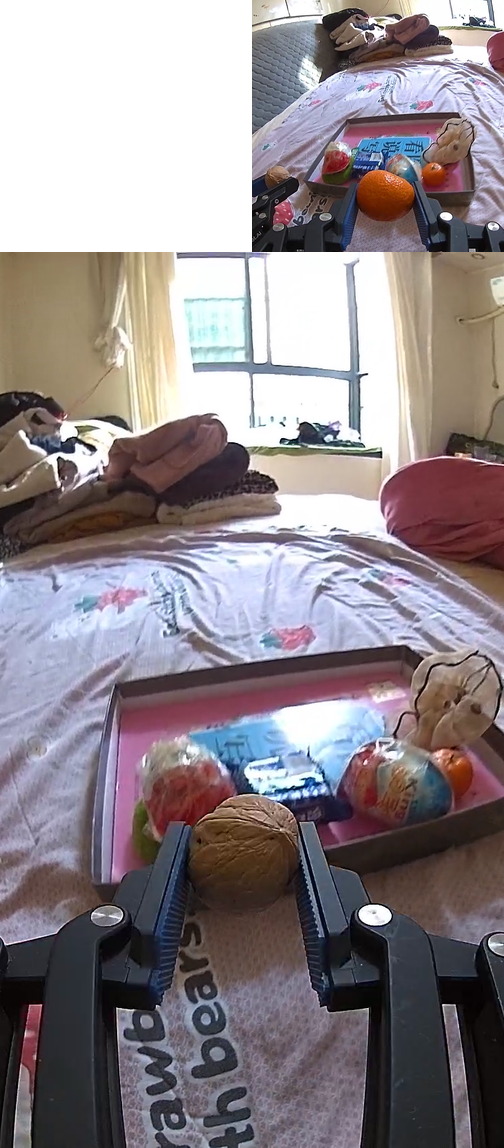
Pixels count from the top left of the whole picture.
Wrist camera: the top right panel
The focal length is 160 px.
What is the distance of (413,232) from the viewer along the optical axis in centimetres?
17.9

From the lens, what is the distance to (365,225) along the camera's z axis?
0.205 metres

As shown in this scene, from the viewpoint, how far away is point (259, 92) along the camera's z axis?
708 mm

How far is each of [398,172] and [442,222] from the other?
0.155 meters

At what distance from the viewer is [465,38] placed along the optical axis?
2.167m

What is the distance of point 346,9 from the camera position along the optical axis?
4.063ft

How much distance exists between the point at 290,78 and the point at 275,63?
0.501 feet

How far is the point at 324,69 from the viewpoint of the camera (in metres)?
1.230

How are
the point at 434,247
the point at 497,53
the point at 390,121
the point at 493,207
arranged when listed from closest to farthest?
the point at 434,247 < the point at 493,207 < the point at 390,121 < the point at 497,53

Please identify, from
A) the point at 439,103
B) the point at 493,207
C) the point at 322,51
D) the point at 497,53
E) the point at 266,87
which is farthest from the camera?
the point at 322,51

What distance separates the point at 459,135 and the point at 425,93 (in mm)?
318

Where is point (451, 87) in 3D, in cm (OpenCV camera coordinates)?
(25.7, -14.1, 52.6)

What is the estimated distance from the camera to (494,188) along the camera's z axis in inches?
7.62

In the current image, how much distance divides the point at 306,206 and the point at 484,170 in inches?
13.20

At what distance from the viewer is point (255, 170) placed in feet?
1.248

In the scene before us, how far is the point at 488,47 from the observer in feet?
2.195

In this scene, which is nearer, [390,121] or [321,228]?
[321,228]

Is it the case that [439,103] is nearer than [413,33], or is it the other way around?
[439,103]

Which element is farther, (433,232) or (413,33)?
(413,33)

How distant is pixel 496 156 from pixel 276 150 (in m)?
0.593

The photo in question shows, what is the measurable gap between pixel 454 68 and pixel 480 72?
131 mm

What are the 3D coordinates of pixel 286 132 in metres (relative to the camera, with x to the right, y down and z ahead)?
(-0.342, 0.017, 0.538)

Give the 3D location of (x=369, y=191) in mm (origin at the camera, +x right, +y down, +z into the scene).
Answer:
(-5, 40, 95)
